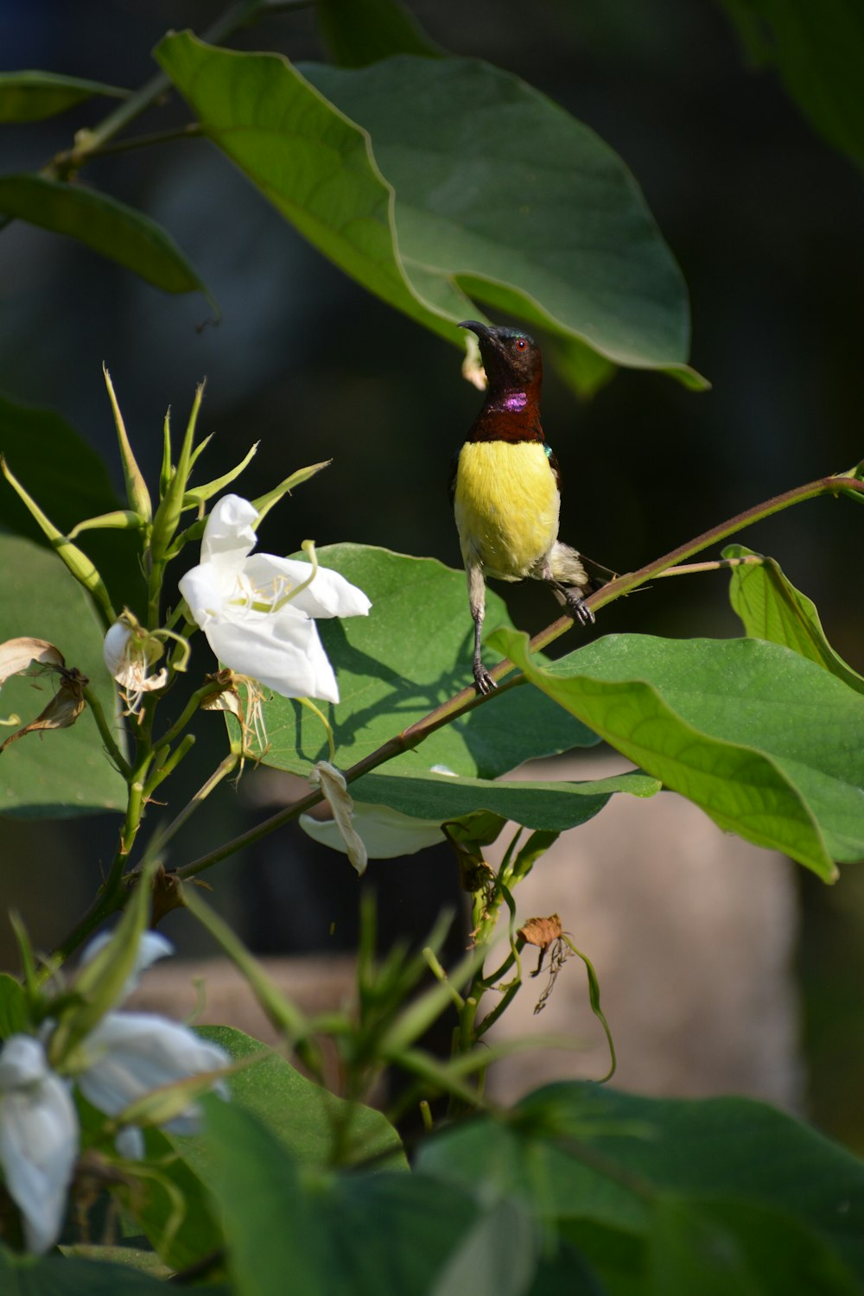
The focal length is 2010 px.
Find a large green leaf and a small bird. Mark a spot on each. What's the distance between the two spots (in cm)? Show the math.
Large green leaf: at (448, 192), depth ≈ 52.2 cm
Small bird: at (511, 489), depth ≈ 50.2 cm
Offset in the image plane ≈ 8.0 cm
Depth offset = 52.2 − 50.2 = 2.0 cm
Distance = √(offset in the image plane² + depth offset²) = √(8.0² + 2.0²) = 8.2 cm
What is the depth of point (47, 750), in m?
0.453
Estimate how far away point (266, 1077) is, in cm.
37.7
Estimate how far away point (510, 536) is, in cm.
49.5
